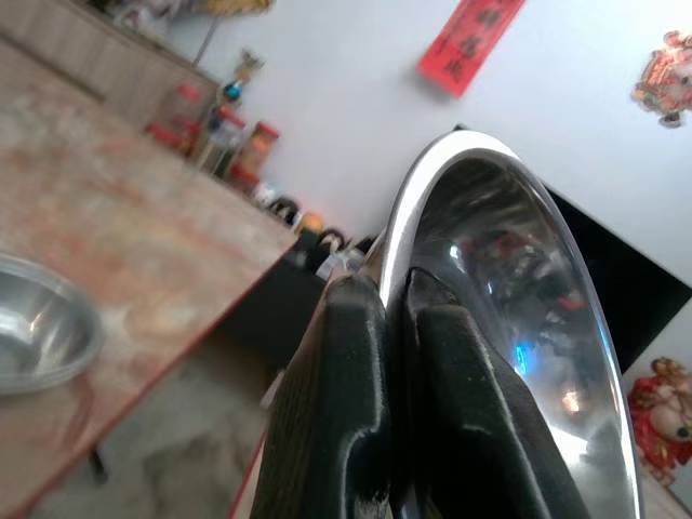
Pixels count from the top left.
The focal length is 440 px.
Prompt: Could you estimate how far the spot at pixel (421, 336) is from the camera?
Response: 7cm or so.

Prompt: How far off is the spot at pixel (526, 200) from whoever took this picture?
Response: Approximately 18cm.

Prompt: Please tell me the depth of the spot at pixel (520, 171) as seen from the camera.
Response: Around 16cm.

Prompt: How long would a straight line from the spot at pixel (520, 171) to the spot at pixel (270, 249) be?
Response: I get 71cm.

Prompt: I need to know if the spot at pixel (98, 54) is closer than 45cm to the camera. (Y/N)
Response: N

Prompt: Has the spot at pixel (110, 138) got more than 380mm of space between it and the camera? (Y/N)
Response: Y

